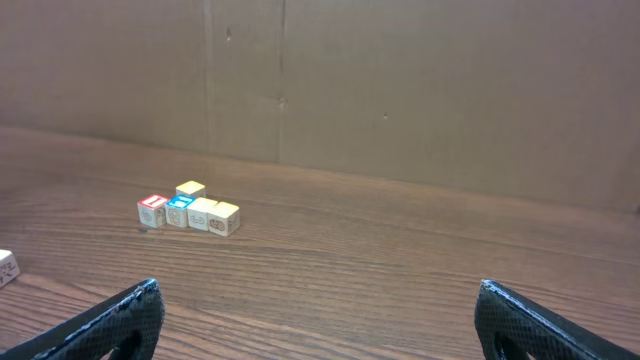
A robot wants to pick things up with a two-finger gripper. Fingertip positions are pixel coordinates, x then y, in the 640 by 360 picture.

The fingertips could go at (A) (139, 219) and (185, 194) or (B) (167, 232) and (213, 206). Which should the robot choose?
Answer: B

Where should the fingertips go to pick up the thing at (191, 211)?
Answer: [[185, 228], [208, 195]]

